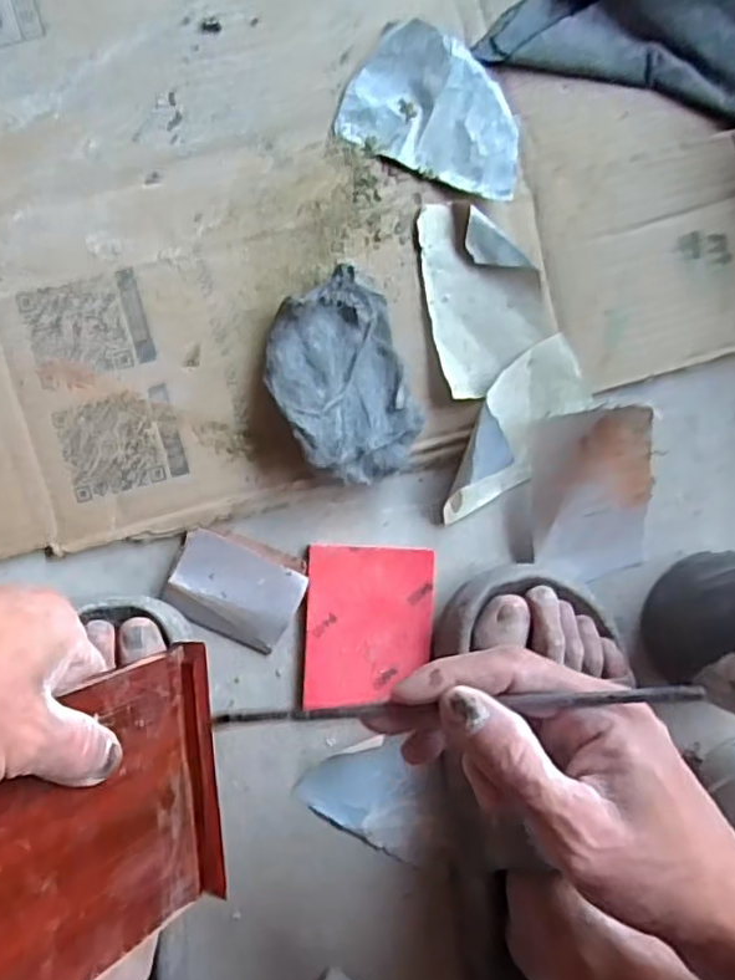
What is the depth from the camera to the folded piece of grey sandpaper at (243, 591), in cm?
42.3
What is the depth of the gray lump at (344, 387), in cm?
40.8
